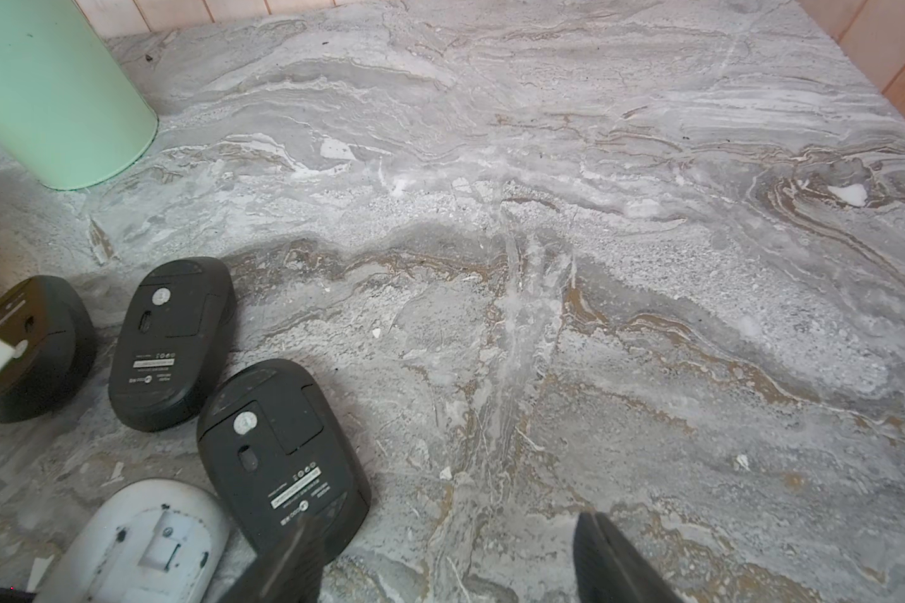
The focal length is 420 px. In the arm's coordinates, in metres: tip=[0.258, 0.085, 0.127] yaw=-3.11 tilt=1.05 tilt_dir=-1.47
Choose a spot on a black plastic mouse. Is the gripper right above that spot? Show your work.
Black plastic mouse: pixel (284, 469)
Going straight down, the gripper lands at: (485, 566)
Error right in the image: about -0.090 m
Error up in the image: about 0.034 m
Image right, in the arm's axes = (cos(yaw), sin(yaw)) = (cos(-3.11), sin(-3.11)) = (-1.000, -0.032)
Image up, in the arm's axes = (-sin(yaw), cos(yaw)) = (0.032, -1.000)
Move = error right * image right + error up * image up = -0.090 * (-1.000, -0.032) + 0.034 * (0.032, -1.000) = (0.091, -0.031) m
Target = tip + move = (0.258, 0.085) + (0.091, -0.031) = (0.349, 0.054) m
Length of the move = sqrt(0.091^2 + (-0.031)^2) = 0.096 m
Lined up (within 0.02 m)? 0.096 >= 0.02, so no
